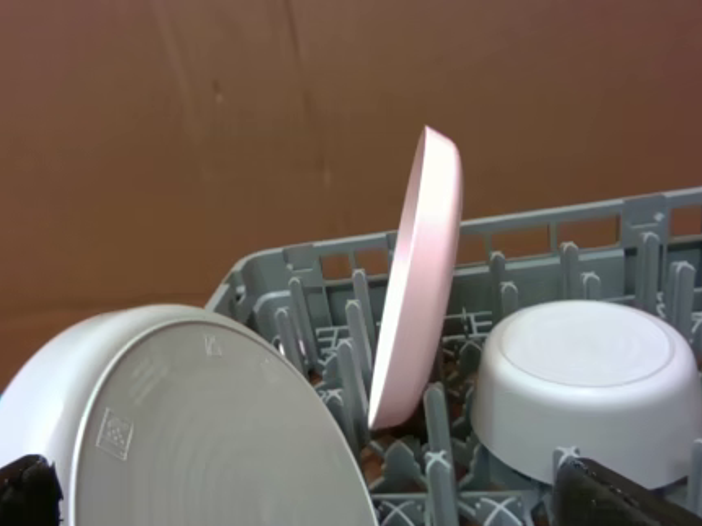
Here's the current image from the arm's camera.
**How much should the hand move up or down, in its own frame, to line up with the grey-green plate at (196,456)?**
down 5.7 cm

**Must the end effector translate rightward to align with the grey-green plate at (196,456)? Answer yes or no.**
no

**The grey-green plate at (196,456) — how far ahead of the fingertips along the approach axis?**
~7.0 cm

